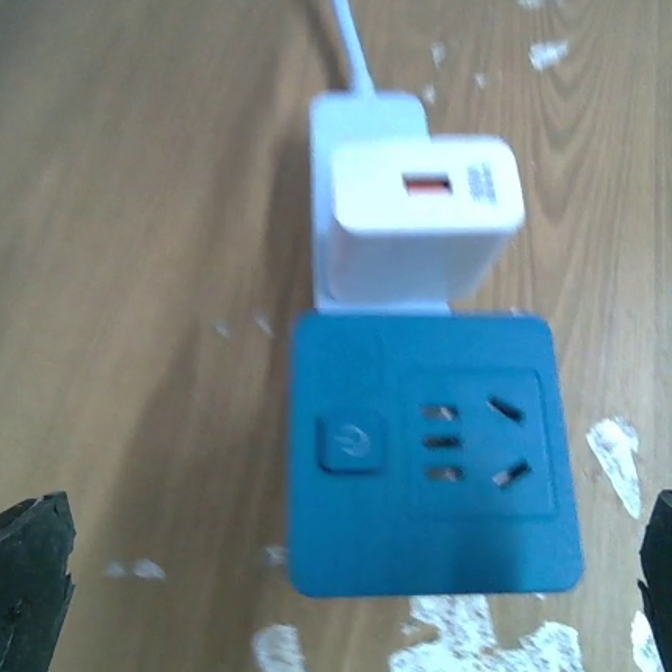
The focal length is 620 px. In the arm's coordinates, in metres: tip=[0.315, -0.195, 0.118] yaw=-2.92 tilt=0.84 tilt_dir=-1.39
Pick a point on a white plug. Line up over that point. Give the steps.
White plug: at (427, 210)
Where the gripper would land: (350, 541)
Offset right in the picture ≈ 0.021 m
Offset up in the picture ≈ 0.080 m
Picture right, in the arm's axes = (cos(yaw), sin(yaw)) = (cos(-2.92), sin(-2.92)) = (-0.976, -0.220)
Picture up, in the arm's axes = (-sin(yaw), cos(yaw)) = (0.220, -0.976)
Move = offset right · picture right + offset up · picture up = 0.021 · (-0.976, -0.220) + 0.080 · (0.220, -0.976) = (-0.003, -0.083) m
Goal = tip + move = (0.315, -0.195) + (-0.003, -0.083) = (0.312, -0.278) m
Distance to move = √((-0.003)² + (-0.083)²) = 0.083 m
Lined up before the move (within 0.02 m)? 0.083 ≥ 0.02, so no
